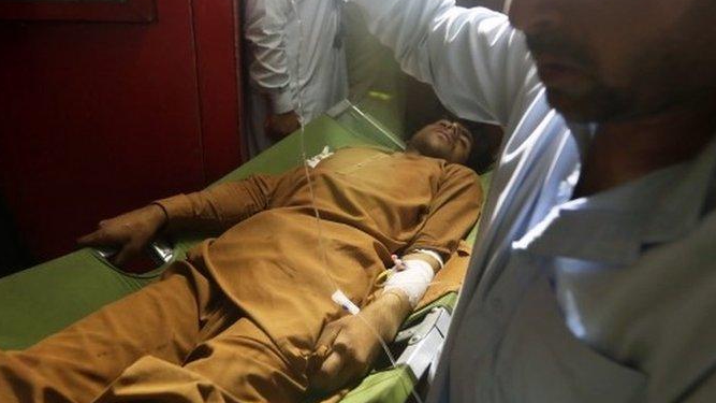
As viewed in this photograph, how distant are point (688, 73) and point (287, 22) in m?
1.29

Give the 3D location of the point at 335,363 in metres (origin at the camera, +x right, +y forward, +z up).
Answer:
(-0.04, 1.08, -0.30)

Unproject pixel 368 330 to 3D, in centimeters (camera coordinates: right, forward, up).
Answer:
(2, 116, -25)

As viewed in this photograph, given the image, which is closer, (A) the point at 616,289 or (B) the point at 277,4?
(A) the point at 616,289

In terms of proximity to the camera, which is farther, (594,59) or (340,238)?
(340,238)

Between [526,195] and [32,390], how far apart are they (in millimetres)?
794

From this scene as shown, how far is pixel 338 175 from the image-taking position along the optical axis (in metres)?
1.65

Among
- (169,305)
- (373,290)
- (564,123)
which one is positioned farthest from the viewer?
(373,290)

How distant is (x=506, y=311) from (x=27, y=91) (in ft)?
4.82

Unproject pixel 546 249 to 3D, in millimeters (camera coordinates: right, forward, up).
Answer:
(198, 644, -51)

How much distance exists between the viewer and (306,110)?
1.82m

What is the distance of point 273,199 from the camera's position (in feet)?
5.29

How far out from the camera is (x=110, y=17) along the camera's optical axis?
4.89 feet

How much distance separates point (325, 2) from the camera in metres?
1.57

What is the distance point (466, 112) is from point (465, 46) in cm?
14

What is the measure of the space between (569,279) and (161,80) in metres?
1.32

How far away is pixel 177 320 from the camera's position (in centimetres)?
119

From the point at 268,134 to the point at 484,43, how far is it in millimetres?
1085

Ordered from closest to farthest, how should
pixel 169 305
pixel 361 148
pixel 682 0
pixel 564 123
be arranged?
pixel 682 0 → pixel 564 123 → pixel 169 305 → pixel 361 148

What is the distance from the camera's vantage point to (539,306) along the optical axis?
66cm

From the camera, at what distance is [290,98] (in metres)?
1.77

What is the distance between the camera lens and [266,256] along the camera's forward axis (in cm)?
133

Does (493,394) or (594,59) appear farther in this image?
(493,394)
